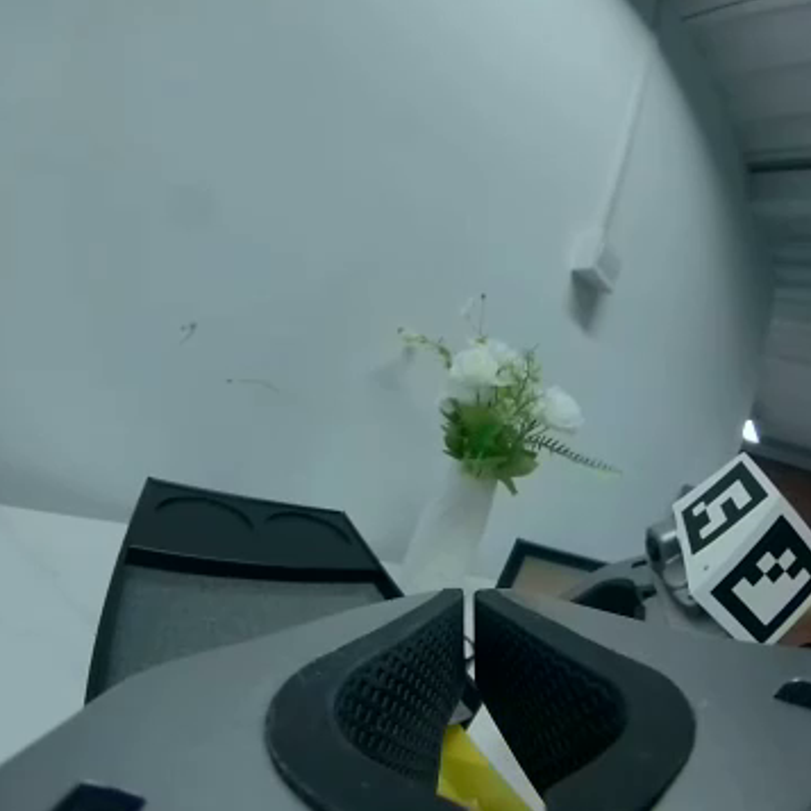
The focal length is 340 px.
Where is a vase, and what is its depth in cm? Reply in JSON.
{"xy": [439, 559], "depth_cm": 35.4}
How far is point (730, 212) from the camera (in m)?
1.032
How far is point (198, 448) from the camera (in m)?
0.315
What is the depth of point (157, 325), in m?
0.269
